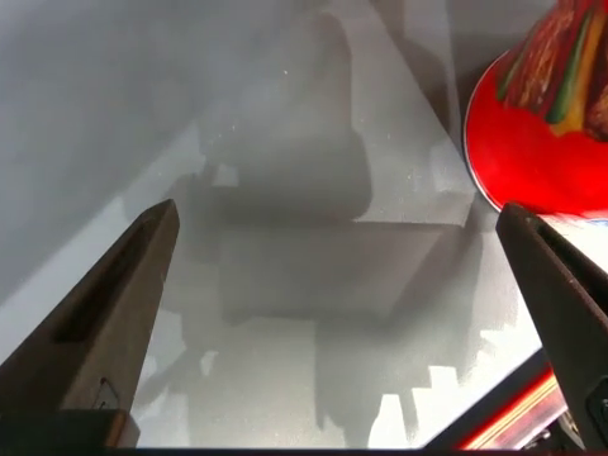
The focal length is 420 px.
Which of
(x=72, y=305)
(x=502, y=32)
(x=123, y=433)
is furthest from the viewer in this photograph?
(x=502, y=32)

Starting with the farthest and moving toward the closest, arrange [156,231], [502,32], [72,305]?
[502,32]
[156,231]
[72,305]

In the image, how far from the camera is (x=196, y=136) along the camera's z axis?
0.509 feet

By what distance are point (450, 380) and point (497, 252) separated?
1.81 inches

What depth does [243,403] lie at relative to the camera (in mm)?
148

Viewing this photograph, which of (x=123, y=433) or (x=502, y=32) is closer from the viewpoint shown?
(x=123, y=433)

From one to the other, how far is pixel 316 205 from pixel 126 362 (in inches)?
3.16

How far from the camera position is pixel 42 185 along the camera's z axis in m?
0.162

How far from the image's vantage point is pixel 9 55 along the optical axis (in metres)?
0.166

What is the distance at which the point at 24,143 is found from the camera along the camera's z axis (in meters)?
0.164

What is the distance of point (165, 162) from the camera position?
15.6 cm

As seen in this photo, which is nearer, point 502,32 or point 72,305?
point 72,305

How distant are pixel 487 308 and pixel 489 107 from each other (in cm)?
6.5

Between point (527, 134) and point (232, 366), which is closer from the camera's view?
point (527, 134)

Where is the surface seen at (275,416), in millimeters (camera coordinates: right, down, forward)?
(-10, 67, 147)

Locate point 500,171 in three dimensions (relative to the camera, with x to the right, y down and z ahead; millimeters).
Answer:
(58, -16, 122)

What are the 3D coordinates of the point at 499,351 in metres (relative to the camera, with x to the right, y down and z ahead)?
(0.066, 0.042, 0.138)

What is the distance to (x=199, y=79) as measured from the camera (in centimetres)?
15.6

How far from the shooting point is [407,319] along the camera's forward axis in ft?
0.466

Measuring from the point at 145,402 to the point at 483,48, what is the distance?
0.173 m

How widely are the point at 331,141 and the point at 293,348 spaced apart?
0.245 feet

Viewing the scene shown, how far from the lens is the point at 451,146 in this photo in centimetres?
14.2

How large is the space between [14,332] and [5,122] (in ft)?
0.269
